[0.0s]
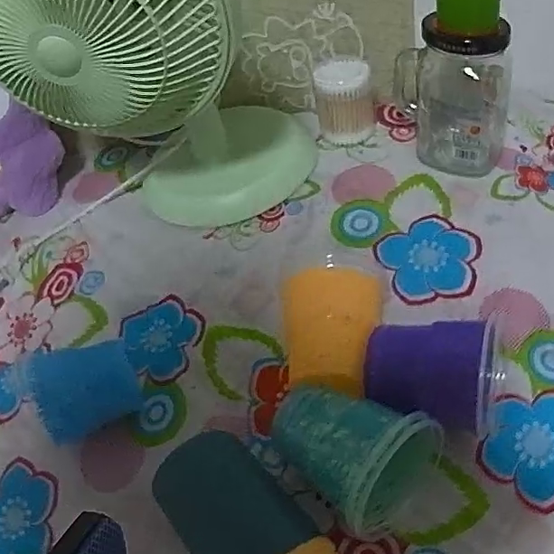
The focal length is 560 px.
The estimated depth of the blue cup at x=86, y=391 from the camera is 0.334 meters.
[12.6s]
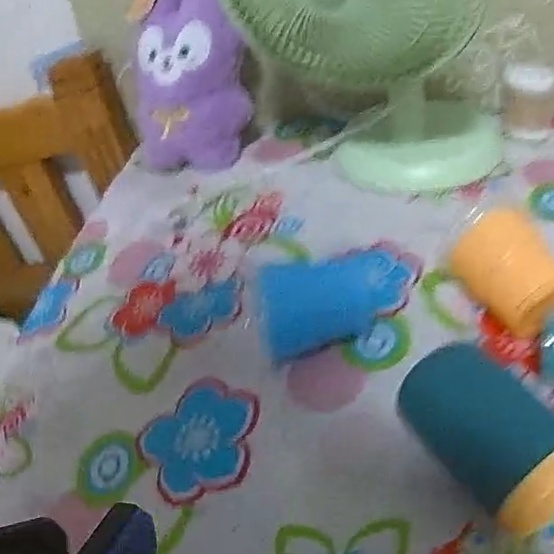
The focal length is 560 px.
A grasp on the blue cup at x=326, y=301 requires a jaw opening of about 0.077 meters.
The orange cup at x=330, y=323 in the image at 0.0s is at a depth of 0.341 meters.
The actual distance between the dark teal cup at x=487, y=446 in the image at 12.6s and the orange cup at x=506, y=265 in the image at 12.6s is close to 0.134 meters.
